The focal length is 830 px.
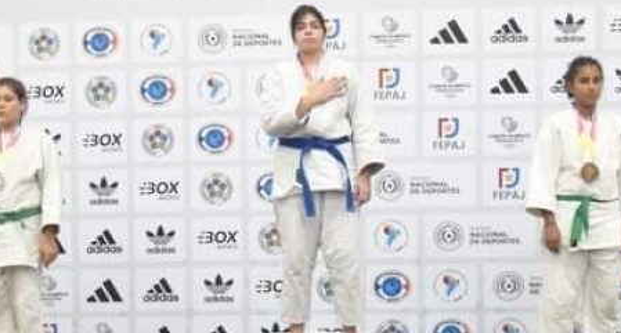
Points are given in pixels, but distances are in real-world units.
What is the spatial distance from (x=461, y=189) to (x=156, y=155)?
5.56 ft

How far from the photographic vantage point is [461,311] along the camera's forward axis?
4539 millimetres

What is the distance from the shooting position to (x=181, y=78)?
4.61 metres

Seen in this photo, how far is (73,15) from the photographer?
15.2 ft

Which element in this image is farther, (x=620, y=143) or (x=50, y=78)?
(x=50, y=78)

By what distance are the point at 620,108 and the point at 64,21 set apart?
3082mm

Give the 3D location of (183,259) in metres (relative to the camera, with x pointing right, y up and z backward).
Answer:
(-0.71, -0.52, -4.62)

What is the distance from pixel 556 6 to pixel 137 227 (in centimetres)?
259

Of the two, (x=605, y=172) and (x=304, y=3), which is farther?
(x=304, y=3)

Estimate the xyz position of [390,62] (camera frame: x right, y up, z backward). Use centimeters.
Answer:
(44, 56, -453)

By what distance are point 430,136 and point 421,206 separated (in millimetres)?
388

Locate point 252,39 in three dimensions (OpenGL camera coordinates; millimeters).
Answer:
(-322, 703, -4587)

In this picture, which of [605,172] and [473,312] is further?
[473,312]

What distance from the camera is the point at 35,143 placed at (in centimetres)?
363

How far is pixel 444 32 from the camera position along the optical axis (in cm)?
451

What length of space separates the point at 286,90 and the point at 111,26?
60.8 inches

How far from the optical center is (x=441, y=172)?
4.52 m

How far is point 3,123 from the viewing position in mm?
3658

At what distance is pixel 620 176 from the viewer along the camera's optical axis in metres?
3.67

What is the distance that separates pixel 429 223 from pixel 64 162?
2.07 meters

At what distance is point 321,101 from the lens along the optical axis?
342 centimetres
